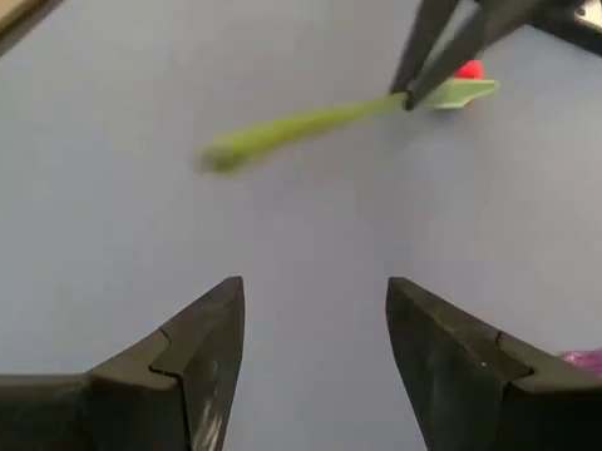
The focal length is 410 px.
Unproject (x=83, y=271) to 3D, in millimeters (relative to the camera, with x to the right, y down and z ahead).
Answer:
(-101, 21, 181)

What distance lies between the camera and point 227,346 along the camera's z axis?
3.23 inches

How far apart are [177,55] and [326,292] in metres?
0.184

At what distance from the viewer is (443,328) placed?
0.076 m

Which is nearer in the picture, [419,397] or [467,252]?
[419,397]

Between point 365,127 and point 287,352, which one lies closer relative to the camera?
point 287,352

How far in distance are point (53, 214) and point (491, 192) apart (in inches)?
10.62

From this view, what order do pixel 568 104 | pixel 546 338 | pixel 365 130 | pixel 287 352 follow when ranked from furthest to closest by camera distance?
pixel 568 104 > pixel 365 130 > pixel 546 338 > pixel 287 352

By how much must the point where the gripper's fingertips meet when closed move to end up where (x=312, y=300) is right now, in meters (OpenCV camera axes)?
(0.001, 0.019, 0.099)

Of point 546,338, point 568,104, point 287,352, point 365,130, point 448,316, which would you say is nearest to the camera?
point 448,316

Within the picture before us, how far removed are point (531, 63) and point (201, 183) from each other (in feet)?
1.102

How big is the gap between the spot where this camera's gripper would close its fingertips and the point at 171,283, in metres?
0.105

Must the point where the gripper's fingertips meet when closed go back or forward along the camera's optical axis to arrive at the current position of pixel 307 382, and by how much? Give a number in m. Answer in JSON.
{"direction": "forward", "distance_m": 0.078}

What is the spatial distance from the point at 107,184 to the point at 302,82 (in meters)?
0.153

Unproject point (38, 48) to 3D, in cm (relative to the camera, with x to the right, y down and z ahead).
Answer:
(-15.9, -10.8, 23.4)

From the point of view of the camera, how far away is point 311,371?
19.1cm

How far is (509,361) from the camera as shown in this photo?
64 mm

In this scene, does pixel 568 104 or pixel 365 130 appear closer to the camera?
pixel 365 130

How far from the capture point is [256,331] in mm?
192

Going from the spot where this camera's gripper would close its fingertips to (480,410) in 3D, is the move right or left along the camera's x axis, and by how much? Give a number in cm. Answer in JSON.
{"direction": "right", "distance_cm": 2.4}

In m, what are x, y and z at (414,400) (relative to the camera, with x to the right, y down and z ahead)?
(0.024, 0.038, 0.088)

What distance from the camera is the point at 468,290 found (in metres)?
0.240

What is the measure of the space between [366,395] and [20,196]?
19.3 centimetres

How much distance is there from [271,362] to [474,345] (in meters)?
0.132

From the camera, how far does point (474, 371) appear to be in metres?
0.066

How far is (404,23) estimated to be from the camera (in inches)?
14.05

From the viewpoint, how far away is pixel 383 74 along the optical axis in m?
0.315
